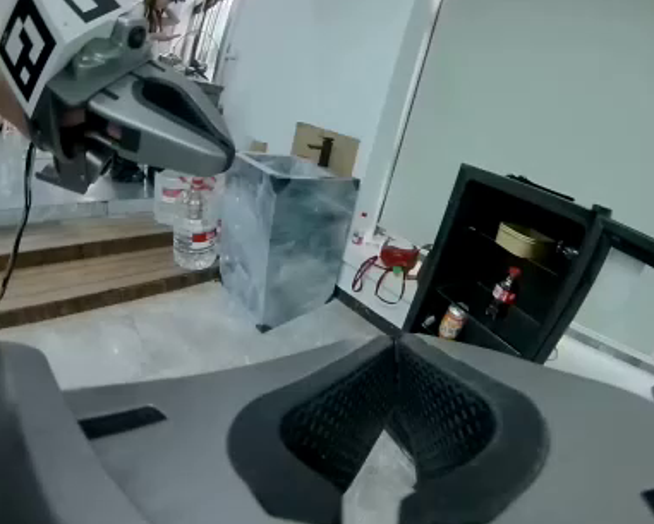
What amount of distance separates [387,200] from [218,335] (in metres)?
1.252

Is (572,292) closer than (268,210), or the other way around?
(572,292)

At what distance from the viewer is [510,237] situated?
56.1 centimetres

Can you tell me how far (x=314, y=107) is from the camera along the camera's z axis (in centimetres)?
157.6

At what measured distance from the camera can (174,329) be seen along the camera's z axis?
4.427 feet

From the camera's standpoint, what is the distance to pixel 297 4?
1.518 metres

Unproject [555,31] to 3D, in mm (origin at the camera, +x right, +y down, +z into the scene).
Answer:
(1060, -1108, 628)

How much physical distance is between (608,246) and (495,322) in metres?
0.426

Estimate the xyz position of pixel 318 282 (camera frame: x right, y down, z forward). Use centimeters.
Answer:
(-5.2, 12.2, 157.2)

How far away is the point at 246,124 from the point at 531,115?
2317 mm

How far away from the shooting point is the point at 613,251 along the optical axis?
291mm

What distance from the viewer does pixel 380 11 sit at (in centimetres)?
105.9

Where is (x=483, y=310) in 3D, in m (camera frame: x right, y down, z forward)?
(0.471, 0.167, 0.715)

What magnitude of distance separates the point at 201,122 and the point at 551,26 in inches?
63.56

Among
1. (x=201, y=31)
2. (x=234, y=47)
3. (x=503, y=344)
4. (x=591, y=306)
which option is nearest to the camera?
(x=503, y=344)

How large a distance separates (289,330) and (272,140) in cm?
145.8

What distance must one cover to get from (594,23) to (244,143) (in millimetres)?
2678

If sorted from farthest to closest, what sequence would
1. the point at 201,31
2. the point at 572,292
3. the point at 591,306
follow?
the point at 201,31 > the point at 591,306 > the point at 572,292

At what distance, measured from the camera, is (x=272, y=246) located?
1200 mm

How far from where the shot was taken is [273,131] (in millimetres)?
1962

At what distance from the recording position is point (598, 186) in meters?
0.741

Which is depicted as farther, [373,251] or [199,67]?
[199,67]

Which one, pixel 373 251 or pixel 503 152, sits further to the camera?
pixel 373 251
